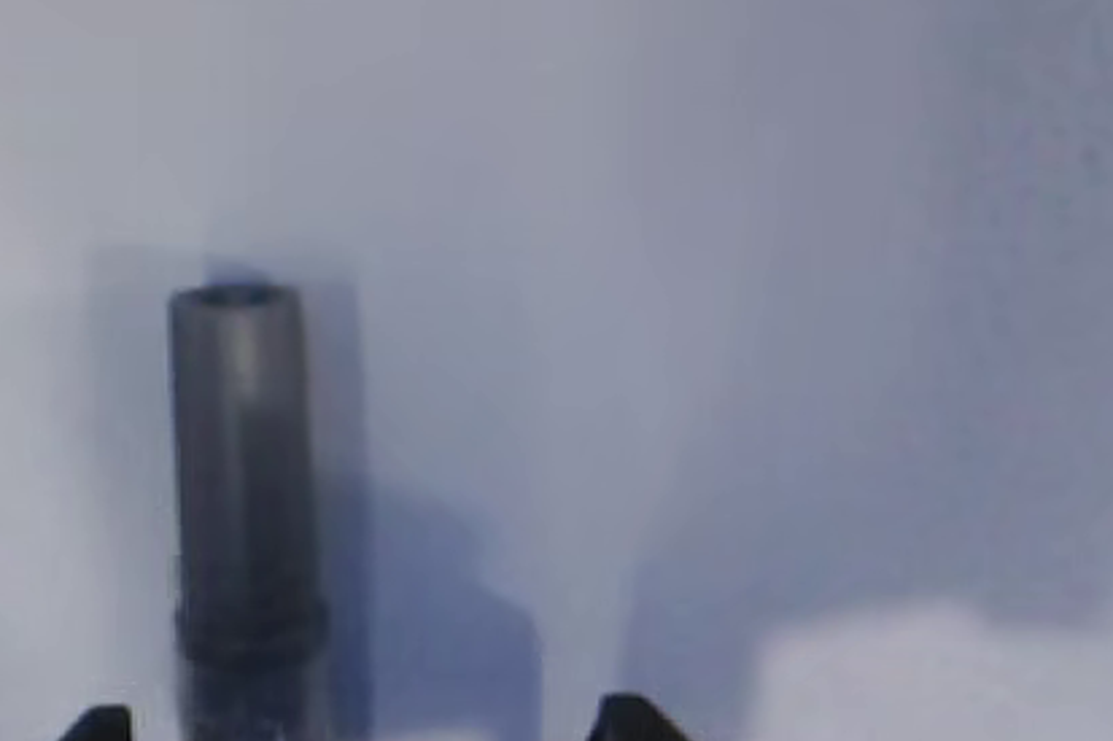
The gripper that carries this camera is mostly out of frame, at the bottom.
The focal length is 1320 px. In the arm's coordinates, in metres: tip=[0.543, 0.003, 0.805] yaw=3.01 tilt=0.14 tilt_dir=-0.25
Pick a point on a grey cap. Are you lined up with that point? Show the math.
Grey cap: pixel (246, 472)
Going straight down, the gripper lands at: (352, 727)
Offset right in the image ≈ -0.009 m
Offset up in the image ≈ 0.026 m
Image right, in the arm's axes = (cos(yaw), sin(yaw)) = (cos(3.01), sin(3.01)) = (-0.991, 0.131)
Image up, in the arm's axes = (-sin(yaw), cos(yaw)) = (-0.131, -0.991)
Move = offset right × image right + offset up × image up = -0.009 × (-0.991, 0.131) + 0.026 × (-0.131, -0.991) = (0.006, -0.027) m
Goal = tip + move = (0.543, 0.003) + (0.006, -0.027) = (0.549, -0.024) m
Length of the move = √(0.006² + (-0.027)²) = 0.028 m
Lined up (within 0.02 m)? 0.028 ≥ 0.02, so no
